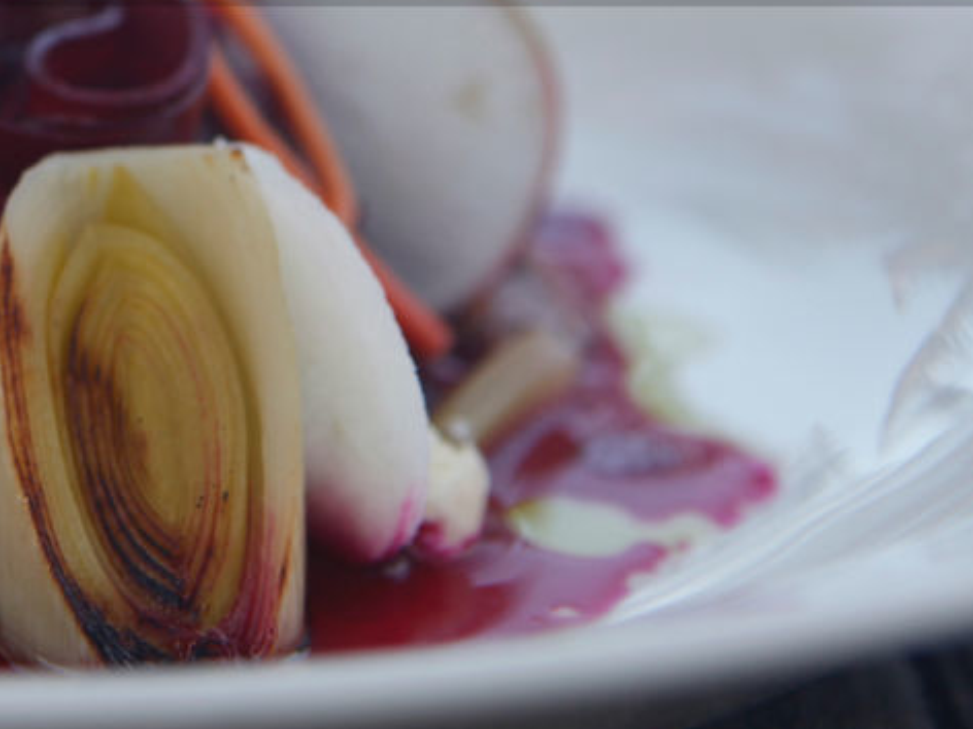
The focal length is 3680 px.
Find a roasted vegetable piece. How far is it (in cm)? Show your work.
Pixel: (139, 417)
Edges: (132, 151), (145, 657)
Apparent size = √((145 - 132)² + (657 - 151)²) = 506 px
Actual size ≈ 3.8 cm
Depth = focal length × actual size / apparent size = 3680 × 3.8 / 506 = 27.6 cm
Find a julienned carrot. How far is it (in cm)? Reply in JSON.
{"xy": [302, 126], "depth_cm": 33.4}
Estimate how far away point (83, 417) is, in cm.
27.6
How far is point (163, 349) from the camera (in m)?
0.274
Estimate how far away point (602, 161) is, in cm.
37.8
